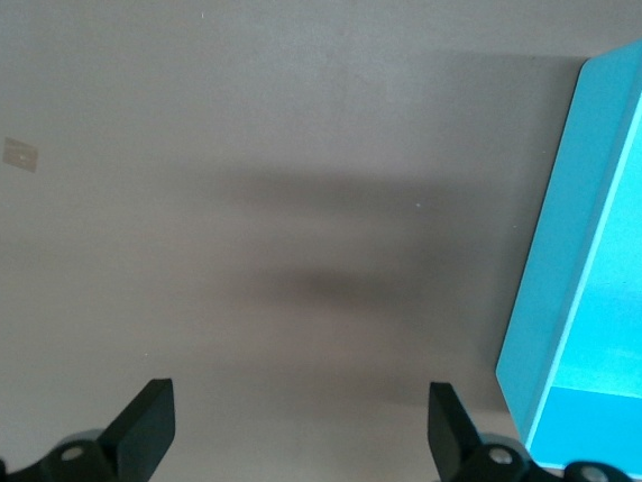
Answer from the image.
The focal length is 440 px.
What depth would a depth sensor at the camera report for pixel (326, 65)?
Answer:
The camera is 35.0 cm from pixel (326, 65).
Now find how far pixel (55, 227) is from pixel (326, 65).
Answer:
Close to 28.6 cm.
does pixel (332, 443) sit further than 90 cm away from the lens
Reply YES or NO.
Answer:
NO
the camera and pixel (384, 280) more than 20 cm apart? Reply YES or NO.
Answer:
YES
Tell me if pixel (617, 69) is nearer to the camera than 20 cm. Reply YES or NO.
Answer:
NO
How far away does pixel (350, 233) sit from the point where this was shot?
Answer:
The camera is 39.0 cm from pixel (350, 233).
